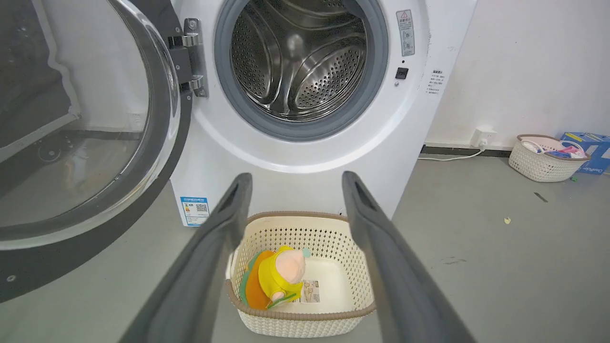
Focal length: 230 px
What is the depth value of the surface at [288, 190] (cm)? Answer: 60.3
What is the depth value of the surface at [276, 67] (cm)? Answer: 79.8
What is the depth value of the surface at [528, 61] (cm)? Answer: 97.1
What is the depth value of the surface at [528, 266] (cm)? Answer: 66.9
